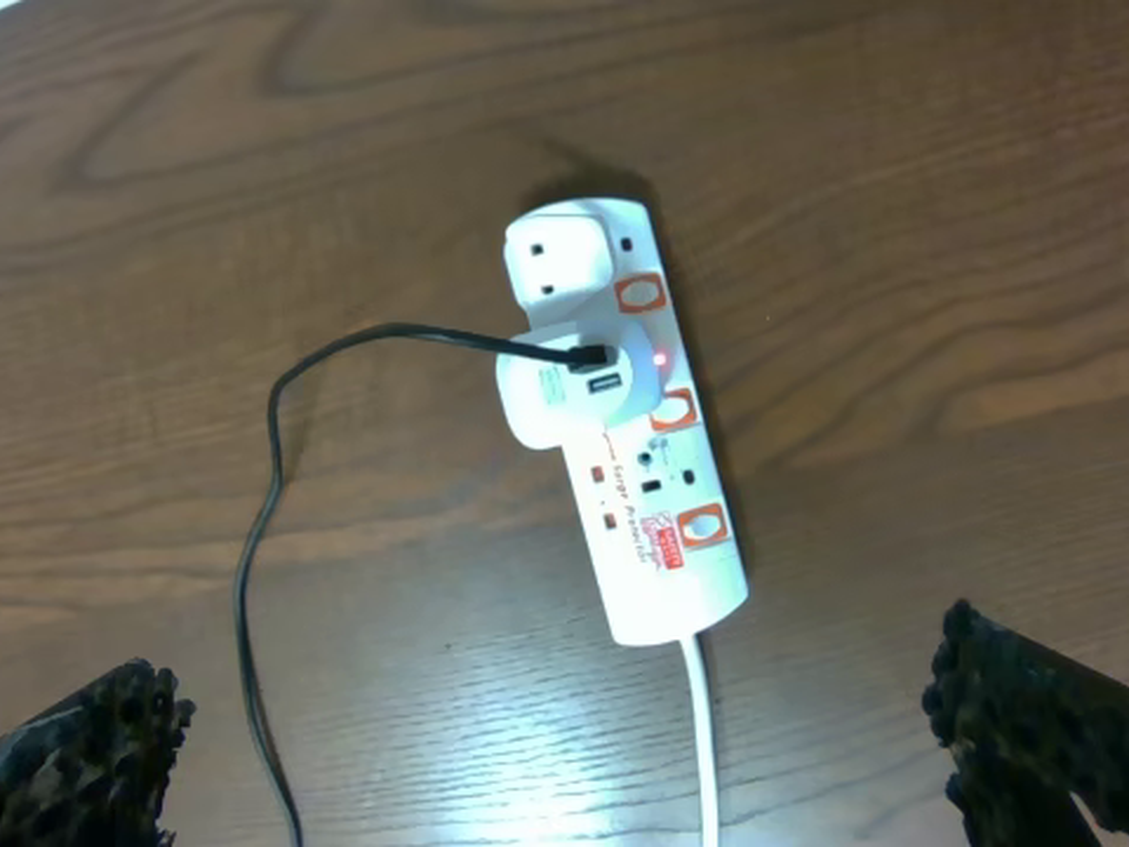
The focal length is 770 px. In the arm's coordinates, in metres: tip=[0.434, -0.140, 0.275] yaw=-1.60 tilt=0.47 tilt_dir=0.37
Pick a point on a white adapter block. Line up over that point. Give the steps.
White adapter block: pixel (579, 248)
Spot straight below the gripper: (634, 498)
Error right in the picture ≈ -0.023 m
Error up in the picture ≈ 0.113 m
Picture right, in the arm's axes = (cos(yaw), sin(yaw)) = (cos(-1.60), sin(-1.60)) = (-0.029, -1.000)
Picture up, in the arm's axes = (-sin(yaw), cos(yaw)) = (1.000, -0.029)
Move = error right · picture right + error up · picture up = -0.023 · (-0.029, -1.000) + 0.113 · (1.000, -0.029) = (0.114, 0.020) m
Goal = tip + move = (0.434, -0.140) + (0.114, 0.020) = (0.548, -0.120) m
Length of the move = √(0.114² + 0.020²) = 0.116 m
Lined up to begin with (within 0.02 m)? 0.116 ≥ 0.02, so no
